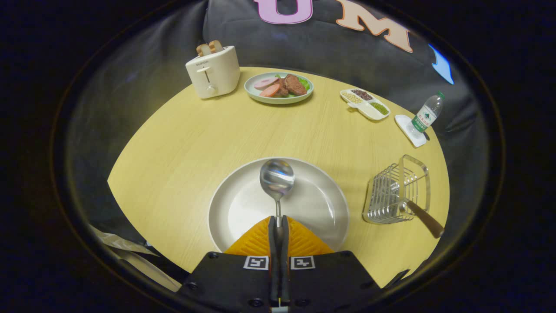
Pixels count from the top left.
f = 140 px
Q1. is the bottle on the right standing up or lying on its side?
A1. the bottle is standing upright, though it looks tilted because of the lens.

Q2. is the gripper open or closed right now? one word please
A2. closed

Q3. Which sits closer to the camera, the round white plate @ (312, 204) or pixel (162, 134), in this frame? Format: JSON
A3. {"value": "round white plate @ (312, 204)"}

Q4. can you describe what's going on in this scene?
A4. a gripper is holding a metal spoon or ladle over a big, empty-looking pale plate on a light wooden table. around the table there's a white toaster with bread in it, a plate of meat with some greens, a small divided dish of sauces, a plastic bottle and a wire basket. behind it is a dark backdrop with big colorful letters on it.

